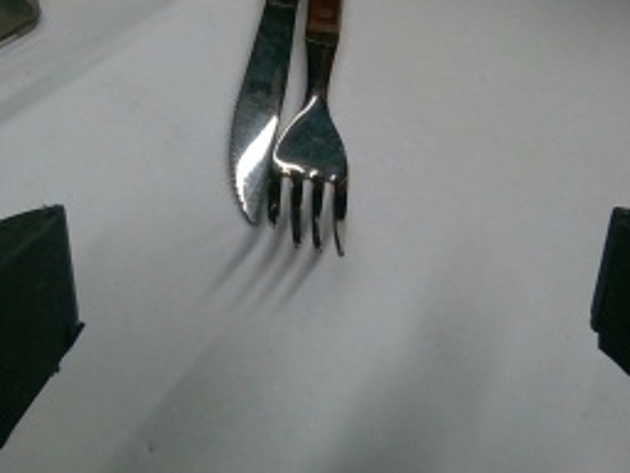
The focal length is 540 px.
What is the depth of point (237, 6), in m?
0.220
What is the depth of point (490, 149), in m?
0.183
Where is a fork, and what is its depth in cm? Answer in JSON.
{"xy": [308, 158], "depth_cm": 16.8}
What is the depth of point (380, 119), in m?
0.187
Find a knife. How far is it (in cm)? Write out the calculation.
Pixel: (257, 107)
Edge pixels: (251, 52), (289, 59)
Size in pixels = sqrt((289 - 251)**2 + (59 - 52)**2) = 39 px
Actual size ~ 1.4 cm
Distance from the camera = focal length * actual size / size in pixels = 540 * 1.4 / 39 = 19.4 cm
